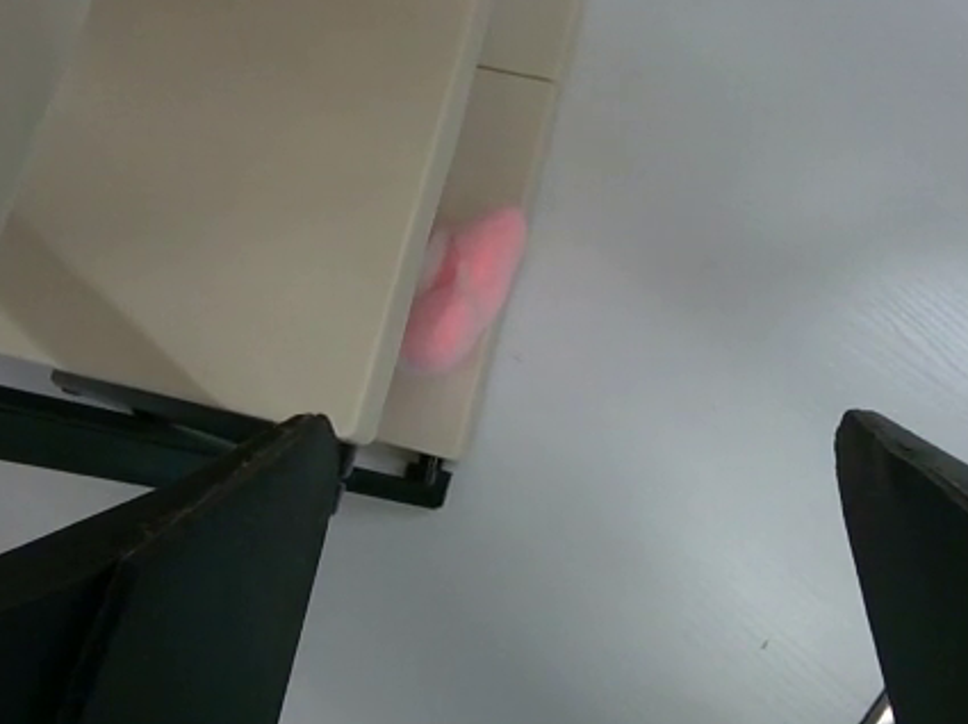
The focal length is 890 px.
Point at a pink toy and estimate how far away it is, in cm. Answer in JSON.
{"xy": [470, 262], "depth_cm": 45.8}
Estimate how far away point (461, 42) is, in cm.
31.6
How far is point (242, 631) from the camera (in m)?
0.11
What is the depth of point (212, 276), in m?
0.30
